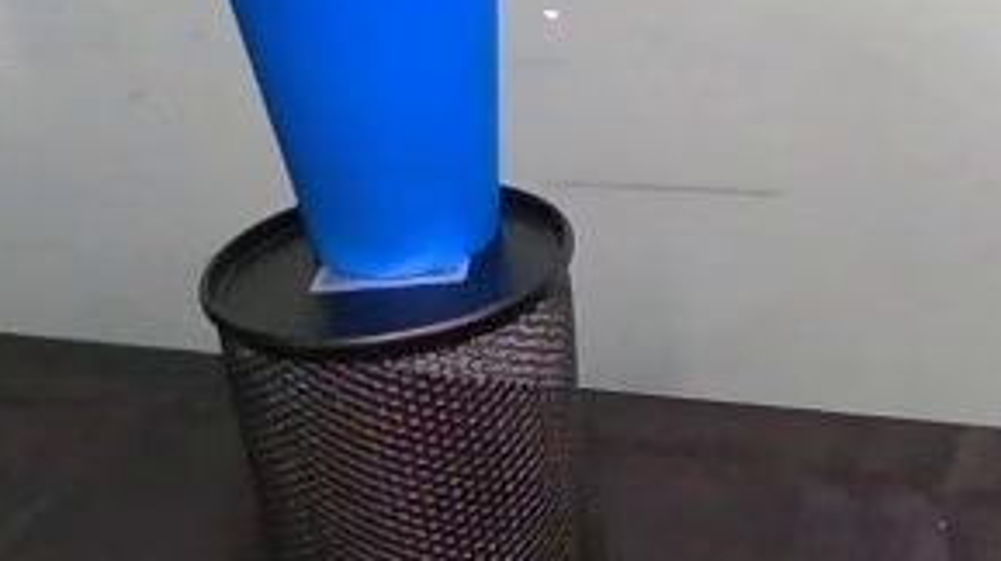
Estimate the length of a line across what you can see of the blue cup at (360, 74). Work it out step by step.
Real size ≈ 5.2 cm
Edge pixels: (254, 74), (500, 74)
Size in the image = 500 − 254 = 246 px
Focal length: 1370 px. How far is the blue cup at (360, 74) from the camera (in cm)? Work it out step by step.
Depth = focal length × real size ÷ size in the image = 1370 × 5.2 ÷ 246 = 29.0 cm
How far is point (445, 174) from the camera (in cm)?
29.8
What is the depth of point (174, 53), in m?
0.764
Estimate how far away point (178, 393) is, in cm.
45.9
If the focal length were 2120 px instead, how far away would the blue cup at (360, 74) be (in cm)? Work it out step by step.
Depth = focal length × real size ÷ size in the image = 2120 × 5.2 ÷ 246 = 44.8 cm
